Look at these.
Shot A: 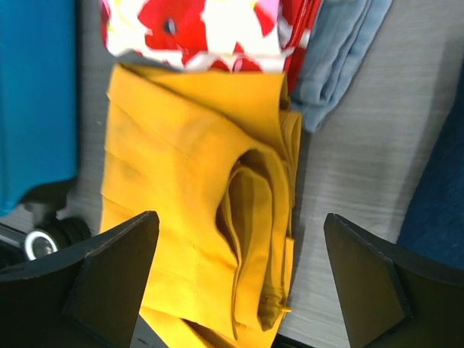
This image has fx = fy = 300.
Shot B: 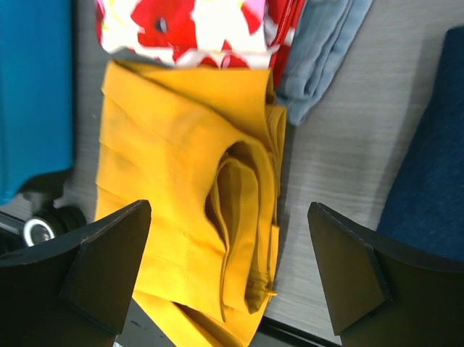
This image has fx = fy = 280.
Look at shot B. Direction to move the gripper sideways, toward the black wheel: left.
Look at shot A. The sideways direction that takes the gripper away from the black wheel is right.
